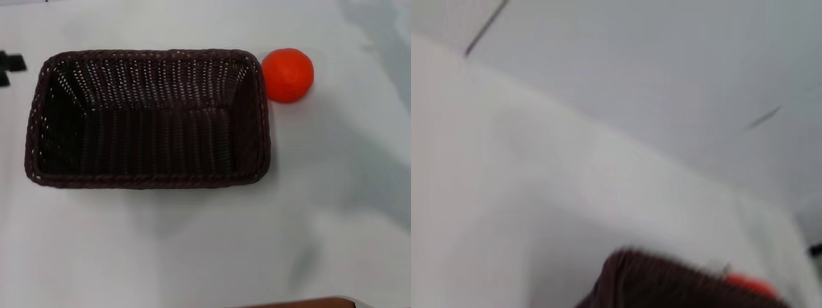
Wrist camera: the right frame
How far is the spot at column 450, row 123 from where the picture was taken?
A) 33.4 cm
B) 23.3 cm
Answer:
A
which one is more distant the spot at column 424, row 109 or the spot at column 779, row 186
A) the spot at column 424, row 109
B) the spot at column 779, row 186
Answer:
B
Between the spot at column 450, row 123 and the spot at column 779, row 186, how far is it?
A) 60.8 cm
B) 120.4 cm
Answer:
A
